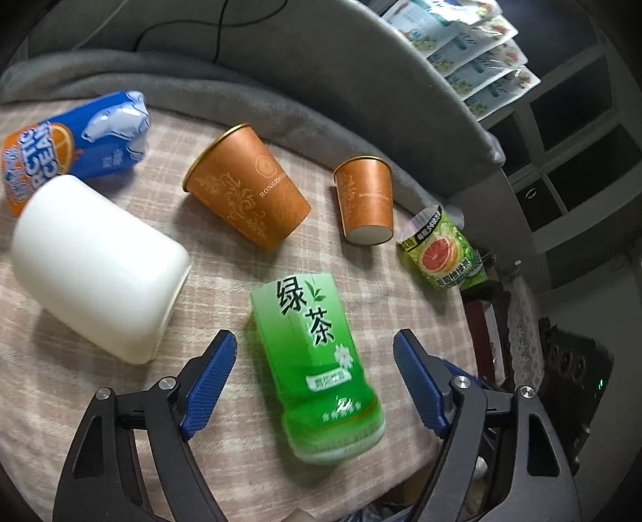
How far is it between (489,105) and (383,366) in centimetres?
52.3

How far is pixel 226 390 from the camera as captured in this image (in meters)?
0.14

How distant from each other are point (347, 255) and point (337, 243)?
1.6cm

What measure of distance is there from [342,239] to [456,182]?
0.982 ft

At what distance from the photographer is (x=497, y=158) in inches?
12.89

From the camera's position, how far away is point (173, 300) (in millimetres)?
92

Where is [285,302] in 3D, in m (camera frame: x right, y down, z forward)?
(-0.017, 0.020, 0.138)

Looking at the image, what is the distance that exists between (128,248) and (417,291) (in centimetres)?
31.5

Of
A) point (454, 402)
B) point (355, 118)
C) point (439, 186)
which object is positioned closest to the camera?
point (454, 402)

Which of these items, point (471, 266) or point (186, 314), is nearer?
point (186, 314)

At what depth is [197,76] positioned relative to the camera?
17.6 cm

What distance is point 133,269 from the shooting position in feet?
0.26

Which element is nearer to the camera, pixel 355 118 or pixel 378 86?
pixel 378 86

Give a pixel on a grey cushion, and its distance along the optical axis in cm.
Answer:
(281, 72), 21.1 cm

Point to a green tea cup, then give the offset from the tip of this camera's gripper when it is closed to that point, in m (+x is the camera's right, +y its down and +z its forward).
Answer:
[317, 365], offset (0.001, 0.018, -0.005)

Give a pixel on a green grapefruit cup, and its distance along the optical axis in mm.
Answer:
[441, 249], 274 mm

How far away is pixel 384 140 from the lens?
1.026 ft

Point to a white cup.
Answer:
[100,269]

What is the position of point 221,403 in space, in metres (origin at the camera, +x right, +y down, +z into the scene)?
(-0.061, 0.087, 0.132)

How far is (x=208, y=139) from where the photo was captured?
208 mm

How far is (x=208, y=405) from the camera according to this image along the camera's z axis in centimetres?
7.6
